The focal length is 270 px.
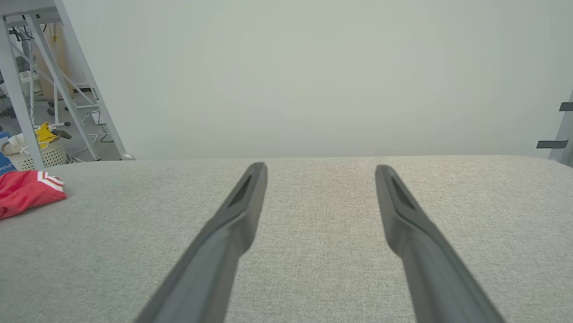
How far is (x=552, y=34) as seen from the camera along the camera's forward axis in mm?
460

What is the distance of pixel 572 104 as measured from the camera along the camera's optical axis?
51.3cm

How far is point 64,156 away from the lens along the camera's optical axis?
1.496 metres

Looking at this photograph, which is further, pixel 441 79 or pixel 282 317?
pixel 441 79

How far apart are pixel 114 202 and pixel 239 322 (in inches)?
11.64

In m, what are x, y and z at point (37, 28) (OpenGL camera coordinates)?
(-1.126, 0.602, -1.245)

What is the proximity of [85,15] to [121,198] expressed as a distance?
0.551 metres

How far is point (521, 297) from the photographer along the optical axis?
0.221 meters

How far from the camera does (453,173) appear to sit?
39.4cm

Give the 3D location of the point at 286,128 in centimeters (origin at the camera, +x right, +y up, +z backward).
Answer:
(0.2, 8.6, -71.5)

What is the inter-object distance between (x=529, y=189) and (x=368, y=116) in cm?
36.2

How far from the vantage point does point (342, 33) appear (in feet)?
1.835

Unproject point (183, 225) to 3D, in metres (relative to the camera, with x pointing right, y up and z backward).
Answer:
(-0.128, -0.080, -0.359)

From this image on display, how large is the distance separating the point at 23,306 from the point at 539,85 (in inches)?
35.06

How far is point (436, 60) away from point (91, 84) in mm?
899

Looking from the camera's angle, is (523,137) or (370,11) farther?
(523,137)

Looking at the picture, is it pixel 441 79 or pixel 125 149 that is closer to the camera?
pixel 441 79

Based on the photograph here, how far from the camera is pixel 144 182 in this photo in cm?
47.3

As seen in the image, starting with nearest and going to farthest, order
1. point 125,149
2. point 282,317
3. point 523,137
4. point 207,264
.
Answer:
point 207,264
point 282,317
point 523,137
point 125,149

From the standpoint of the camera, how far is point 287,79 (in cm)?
64.4

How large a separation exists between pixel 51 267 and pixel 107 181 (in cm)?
19.4

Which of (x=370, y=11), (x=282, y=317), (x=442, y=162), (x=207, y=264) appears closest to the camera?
(x=207, y=264)

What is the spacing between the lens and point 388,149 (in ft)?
2.198
